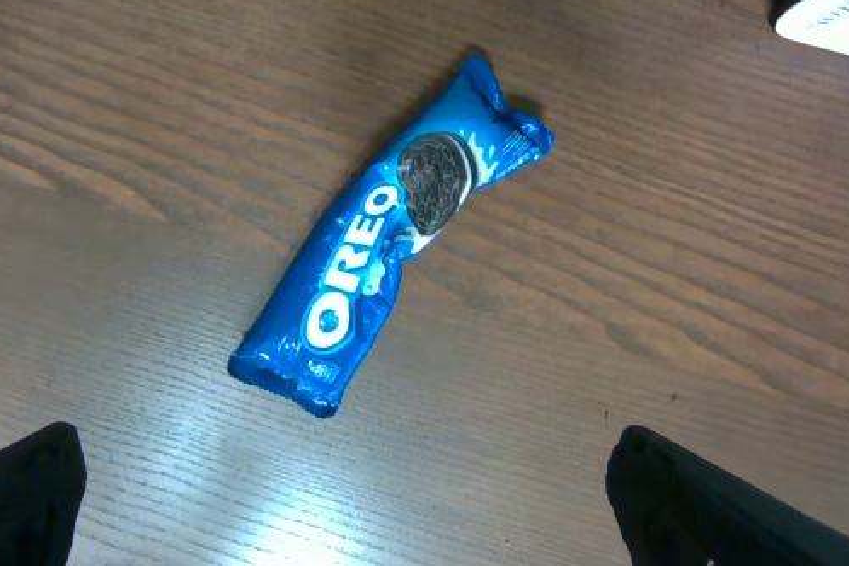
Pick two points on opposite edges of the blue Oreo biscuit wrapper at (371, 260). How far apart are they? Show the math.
Real span ≈ 18.6 cm
Edges: (268, 388), (504, 98)
Apparent span = √((504 − 268)² + (388 − 98)²) = 374 px
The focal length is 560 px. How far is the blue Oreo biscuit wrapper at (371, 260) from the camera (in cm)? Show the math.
Depth = focal length × real span ÷ apparent span = 560 × 18.6 ÷ 374 = 27.9 cm
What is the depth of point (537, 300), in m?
0.298
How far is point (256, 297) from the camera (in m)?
0.296
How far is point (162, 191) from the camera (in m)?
0.291
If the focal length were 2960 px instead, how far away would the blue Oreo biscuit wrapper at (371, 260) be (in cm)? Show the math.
Depth = focal length × real span ÷ apparent span = 2960 × 18.6 ÷ 374 = 147.2 cm
